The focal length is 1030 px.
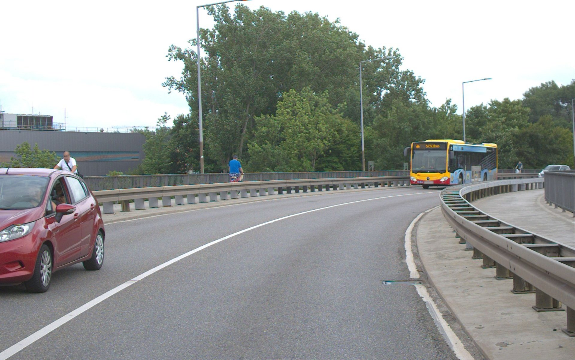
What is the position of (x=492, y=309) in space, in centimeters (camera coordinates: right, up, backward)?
(202, -129, -1001)

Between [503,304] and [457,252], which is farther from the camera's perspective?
[457,252]

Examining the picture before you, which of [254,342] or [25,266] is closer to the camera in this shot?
[254,342]

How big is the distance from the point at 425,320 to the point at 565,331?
1.73 meters

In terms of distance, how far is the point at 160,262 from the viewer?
1511 cm

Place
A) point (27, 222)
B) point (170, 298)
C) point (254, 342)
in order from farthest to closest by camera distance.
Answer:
1. point (27, 222)
2. point (170, 298)
3. point (254, 342)

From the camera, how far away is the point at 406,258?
53.6 feet

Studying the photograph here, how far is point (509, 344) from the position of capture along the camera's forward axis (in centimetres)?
809

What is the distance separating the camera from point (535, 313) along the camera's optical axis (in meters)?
9.57

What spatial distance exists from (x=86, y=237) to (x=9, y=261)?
4.60 ft

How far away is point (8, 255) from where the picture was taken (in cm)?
1183

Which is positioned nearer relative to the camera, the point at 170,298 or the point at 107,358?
the point at 107,358

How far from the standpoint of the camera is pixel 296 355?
8.17 m

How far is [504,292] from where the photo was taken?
1107 cm

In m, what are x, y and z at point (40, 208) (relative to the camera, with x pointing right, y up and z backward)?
(-3.00, -0.39, -12.53)

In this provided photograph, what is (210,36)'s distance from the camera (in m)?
46.1

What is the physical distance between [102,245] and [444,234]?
8.33 m

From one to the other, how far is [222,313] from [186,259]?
17.9ft

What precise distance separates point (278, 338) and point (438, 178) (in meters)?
55.4

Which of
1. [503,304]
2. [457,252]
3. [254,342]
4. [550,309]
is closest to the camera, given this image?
[254,342]

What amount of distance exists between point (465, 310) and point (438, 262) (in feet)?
16.4

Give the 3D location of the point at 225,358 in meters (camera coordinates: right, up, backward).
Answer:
(-0.46, -1.39, -7.89)

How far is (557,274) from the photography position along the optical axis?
8.36 m
